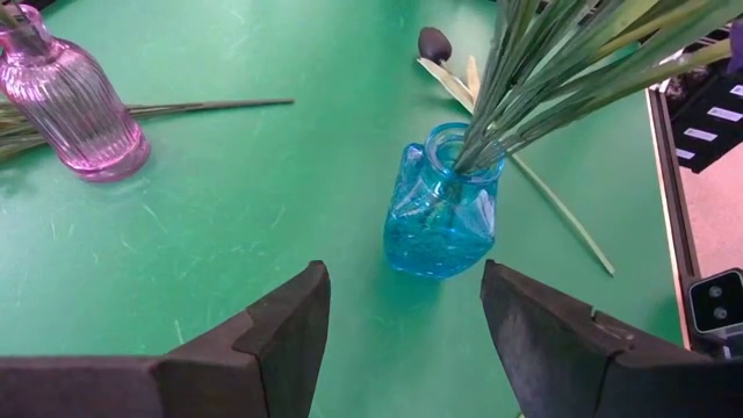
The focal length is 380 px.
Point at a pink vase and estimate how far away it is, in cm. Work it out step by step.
Position in the image: (71, 105)
Opposite edges: (29, 122), (97, 63)
Span in pixels = sqrt((97 - 29)^2 + (122 - 63)^2) = 90 px
Physical span ≈ 6.2 cm
Distance = focal length * physical span / span in pixels = 380 * 6.2 / 90 = 26.2 cm
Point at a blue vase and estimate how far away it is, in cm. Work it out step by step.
Position in the image: (441, 209)
Opposite edges: (393, 193), (495, 206)
Span in pixels = sqrt((495 - 393)^2 + (206 - 193)^2) = 103 px
Physical span ≈ 6.2 cm
Distance = focal length * physical span / span in pixels = 380 * 6.2 / 103 = 22.9 cm
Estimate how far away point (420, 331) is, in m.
0.282
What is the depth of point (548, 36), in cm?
11.5
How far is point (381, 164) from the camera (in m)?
0.364
